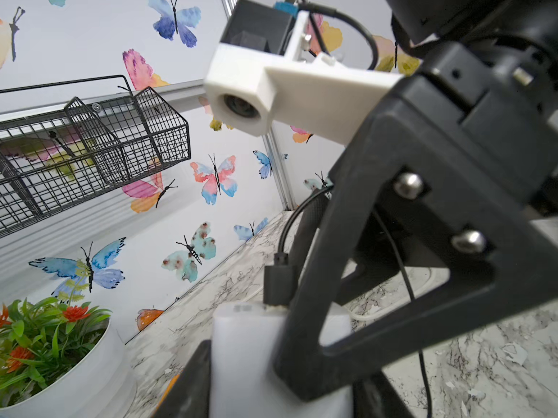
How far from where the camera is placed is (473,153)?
6.4 cm

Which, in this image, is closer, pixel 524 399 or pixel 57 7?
pixel 524 399

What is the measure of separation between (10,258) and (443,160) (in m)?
0.560

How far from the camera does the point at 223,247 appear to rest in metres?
0.668

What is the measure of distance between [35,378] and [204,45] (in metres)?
0.679

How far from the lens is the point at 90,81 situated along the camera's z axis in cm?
45.0

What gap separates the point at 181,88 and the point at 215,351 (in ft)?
2.008

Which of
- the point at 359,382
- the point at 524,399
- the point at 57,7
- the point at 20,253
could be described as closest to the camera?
the point at 359,382

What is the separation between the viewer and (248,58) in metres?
0.093

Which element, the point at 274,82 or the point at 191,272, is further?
the point at 191,272

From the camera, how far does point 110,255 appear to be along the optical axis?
47.0 centimetres

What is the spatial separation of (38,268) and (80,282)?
6.4 cm

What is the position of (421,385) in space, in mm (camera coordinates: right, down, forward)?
(156, 182, 267)

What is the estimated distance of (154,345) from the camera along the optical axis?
1.374 feet

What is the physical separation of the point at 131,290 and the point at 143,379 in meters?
0.187

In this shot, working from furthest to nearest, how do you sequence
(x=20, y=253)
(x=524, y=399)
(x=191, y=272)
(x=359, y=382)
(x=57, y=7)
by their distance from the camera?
(x=191, y=272) > (x=57, y=7) > (x=20, y=253) > (x=524, y=399) > (x=359, y=382)

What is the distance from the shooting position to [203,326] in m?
0.428

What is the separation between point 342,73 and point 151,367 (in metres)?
0.463

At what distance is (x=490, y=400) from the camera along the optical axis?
0.788 feet

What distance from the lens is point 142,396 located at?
0.337 meters

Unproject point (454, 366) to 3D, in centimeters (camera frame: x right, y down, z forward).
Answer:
(19.9, 16.7, 27.5)

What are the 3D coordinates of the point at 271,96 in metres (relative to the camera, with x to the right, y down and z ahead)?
(-0.003, -0.043, 0.099)

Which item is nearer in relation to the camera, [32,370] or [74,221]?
[32,370]
